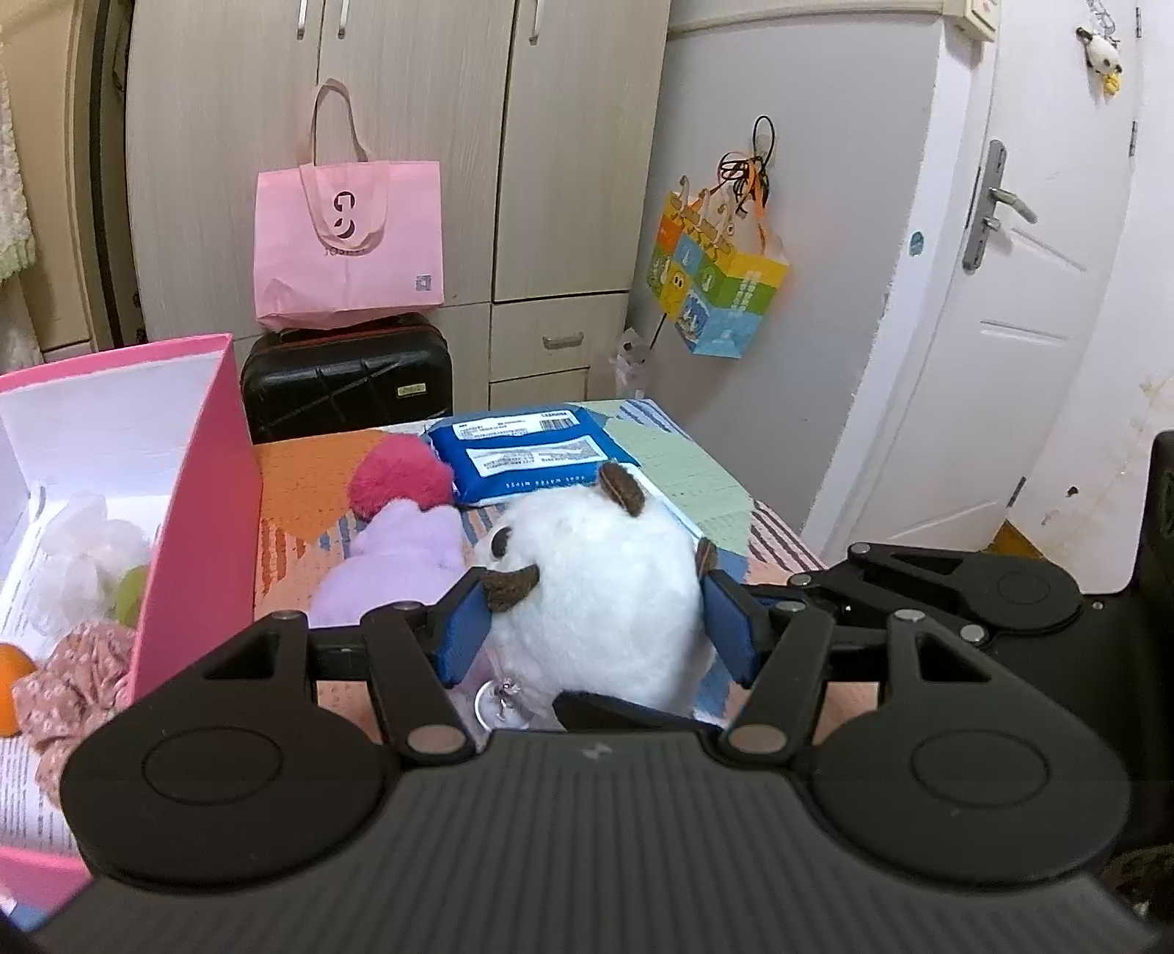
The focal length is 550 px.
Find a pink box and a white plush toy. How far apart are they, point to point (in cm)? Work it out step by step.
Pink box: pixel (148, 428), depth ~ 26.1 cm
White plush toy: pixel (593, 591), depth ~ 14.0 cm
Gap across the image ~ 28.5 cm
Depth gap = 26.1 - 14.0 = 12.1 cm
Total distance = sqrt(gap across the image**2 + depth gap**2) = sqrt(28.5**2 + 12.1**2) = 31.0 cm
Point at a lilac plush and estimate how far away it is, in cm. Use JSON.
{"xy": [409, 555], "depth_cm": 24.2}
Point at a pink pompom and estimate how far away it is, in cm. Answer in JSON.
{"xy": [401, 468], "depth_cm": 30.5}
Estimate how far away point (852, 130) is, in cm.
64.4
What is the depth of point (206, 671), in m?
0.066
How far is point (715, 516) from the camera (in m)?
0.365
